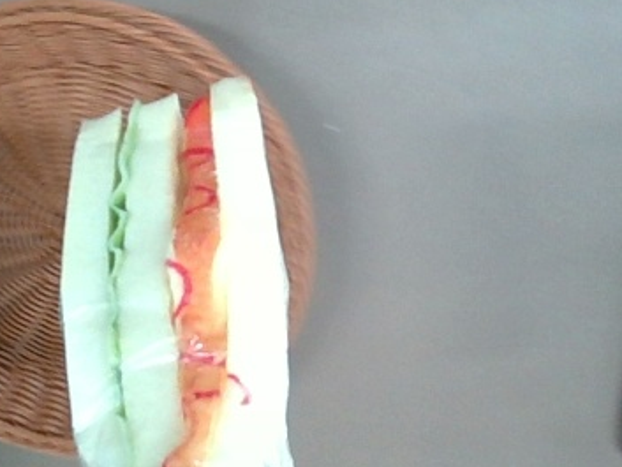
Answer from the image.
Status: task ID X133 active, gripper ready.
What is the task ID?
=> The task ID is X133.
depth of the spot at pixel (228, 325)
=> 13.7 cm
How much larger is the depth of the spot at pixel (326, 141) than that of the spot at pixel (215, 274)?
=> 31.6 cm
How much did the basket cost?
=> I can't tell the basket's price from the photo.
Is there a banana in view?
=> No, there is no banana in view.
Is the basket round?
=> Yes, the visible part of the basket has a rounded edge.
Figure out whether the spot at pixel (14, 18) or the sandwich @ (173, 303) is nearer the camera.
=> the sandwich @ (173, 303)
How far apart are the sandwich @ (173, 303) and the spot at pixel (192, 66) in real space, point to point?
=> 26.8 cm
